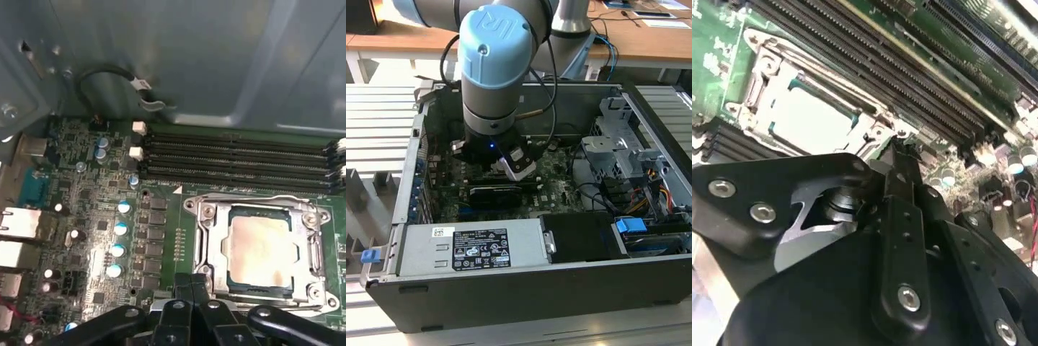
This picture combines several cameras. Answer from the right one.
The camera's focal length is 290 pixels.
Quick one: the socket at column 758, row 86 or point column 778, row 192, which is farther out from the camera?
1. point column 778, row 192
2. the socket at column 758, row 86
2
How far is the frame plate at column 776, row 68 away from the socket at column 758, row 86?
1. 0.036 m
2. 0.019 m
2
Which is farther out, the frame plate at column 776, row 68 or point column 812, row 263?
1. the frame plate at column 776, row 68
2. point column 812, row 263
1
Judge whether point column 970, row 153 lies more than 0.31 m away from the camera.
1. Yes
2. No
2
